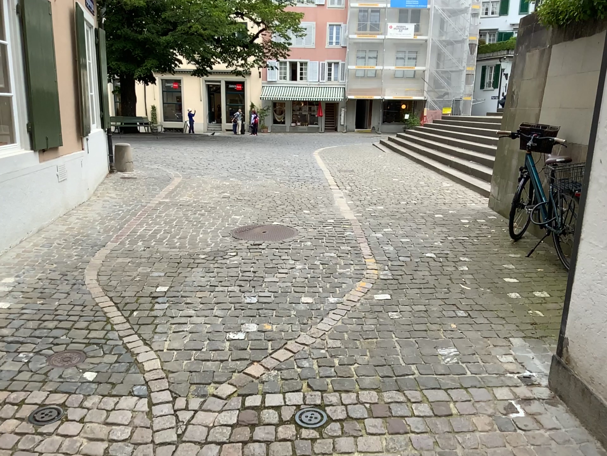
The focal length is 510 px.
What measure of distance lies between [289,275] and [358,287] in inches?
23.4

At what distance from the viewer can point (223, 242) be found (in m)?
4.96

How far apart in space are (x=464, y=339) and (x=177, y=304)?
1913 millimetres

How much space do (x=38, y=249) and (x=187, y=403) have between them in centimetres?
294

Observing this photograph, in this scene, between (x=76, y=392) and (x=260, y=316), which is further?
(x=260, y=316)

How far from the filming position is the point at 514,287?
3.83m

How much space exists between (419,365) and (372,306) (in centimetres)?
85

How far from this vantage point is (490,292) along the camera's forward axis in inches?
147

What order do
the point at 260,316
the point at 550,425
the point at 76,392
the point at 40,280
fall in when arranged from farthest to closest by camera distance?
the point at 40,280
the point at 260,316
the point at 76,392
the point at 550,425

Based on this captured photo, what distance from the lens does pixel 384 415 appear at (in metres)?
2.30

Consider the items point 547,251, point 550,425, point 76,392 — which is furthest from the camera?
point 547,251

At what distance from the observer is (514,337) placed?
3008mm

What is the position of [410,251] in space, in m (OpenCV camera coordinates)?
(1.06, 0.22, 4.78)

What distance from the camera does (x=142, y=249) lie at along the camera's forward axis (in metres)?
4.67

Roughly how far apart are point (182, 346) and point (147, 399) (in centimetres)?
52

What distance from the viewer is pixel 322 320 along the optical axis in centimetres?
332

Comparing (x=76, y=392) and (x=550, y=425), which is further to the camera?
(x=76, y=392)

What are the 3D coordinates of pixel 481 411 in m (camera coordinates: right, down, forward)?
(0.84, 0.83, 2.31)

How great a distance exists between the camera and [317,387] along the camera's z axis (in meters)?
2.55

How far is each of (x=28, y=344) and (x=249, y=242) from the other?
7.89 ft

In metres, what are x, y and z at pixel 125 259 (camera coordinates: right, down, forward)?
(-1.52, 0.27, 4.43)

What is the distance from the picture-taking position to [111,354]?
2.82m

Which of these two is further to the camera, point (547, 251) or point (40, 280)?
point (547, 251)
